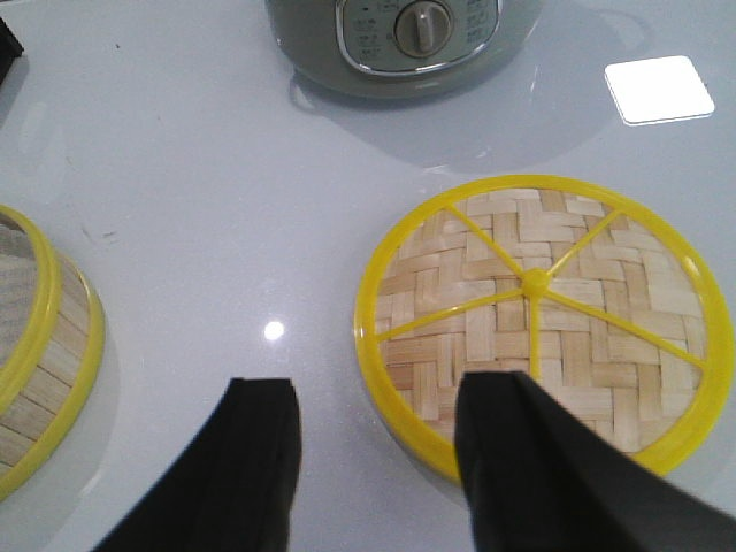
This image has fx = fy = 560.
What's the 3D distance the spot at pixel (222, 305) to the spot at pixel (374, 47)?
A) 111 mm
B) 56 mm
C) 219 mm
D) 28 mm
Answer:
C
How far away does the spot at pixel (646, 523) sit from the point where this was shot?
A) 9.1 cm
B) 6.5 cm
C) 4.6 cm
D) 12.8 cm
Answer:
B
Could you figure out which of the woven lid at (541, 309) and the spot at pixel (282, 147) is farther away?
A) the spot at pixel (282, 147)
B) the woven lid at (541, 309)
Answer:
A
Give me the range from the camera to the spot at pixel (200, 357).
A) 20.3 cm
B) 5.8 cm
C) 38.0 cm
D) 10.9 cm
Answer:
C
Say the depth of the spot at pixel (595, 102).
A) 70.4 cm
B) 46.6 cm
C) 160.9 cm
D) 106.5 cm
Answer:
B
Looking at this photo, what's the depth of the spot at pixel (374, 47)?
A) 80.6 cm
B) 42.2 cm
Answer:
B
